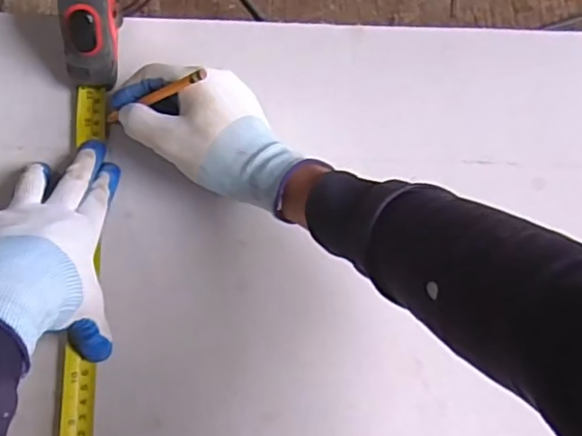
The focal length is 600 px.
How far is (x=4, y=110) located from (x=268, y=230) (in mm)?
252

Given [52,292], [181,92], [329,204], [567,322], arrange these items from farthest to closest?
[181,92]
[329,204]
[52,292]
[567,322]

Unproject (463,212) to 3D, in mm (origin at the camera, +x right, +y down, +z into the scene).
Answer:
(94, -4, 341)

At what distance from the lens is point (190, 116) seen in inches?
16.96

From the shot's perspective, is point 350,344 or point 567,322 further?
point 350,344

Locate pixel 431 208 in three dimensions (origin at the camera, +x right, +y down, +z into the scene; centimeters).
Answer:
(7.9, -0.7, 35.1)

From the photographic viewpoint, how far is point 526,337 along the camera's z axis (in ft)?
0.989

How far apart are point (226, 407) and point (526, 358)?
23.0 cm

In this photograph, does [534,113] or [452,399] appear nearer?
[452,399]

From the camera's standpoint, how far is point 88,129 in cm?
49.5

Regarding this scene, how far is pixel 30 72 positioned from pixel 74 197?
0.503 feet

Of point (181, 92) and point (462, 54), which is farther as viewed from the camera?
point (462, 54)

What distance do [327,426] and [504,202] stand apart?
23.6cm

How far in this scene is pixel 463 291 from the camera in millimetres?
325

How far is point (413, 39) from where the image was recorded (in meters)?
0.554

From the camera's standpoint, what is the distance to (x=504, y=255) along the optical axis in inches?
12.42

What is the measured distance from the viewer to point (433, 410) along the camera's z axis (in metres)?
0.464

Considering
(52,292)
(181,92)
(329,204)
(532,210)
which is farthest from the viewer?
(532,210)

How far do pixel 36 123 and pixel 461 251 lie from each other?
363mm

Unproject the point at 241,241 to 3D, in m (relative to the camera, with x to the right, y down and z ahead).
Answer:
(-0.039, 0.017, 0.475)

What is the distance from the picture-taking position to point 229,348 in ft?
1.518

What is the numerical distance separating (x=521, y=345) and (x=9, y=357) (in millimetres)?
244

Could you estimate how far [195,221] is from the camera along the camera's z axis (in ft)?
1.569
